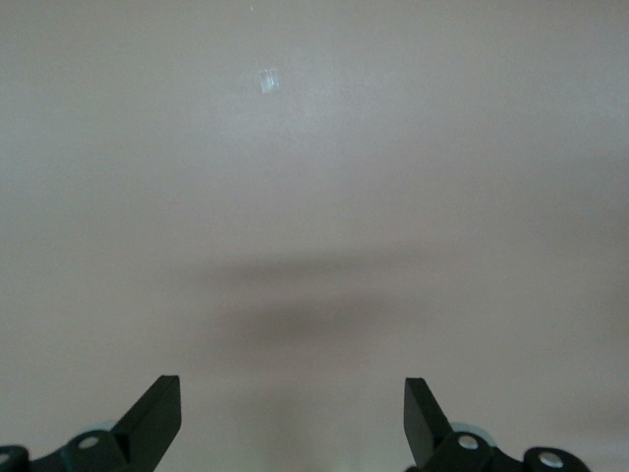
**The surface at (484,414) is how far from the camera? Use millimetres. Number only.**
604

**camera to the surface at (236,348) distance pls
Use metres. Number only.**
0.58

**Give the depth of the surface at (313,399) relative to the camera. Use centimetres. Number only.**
59

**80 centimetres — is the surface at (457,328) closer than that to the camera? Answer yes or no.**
Yes

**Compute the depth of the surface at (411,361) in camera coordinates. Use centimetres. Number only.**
58

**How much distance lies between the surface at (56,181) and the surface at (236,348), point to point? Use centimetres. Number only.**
35

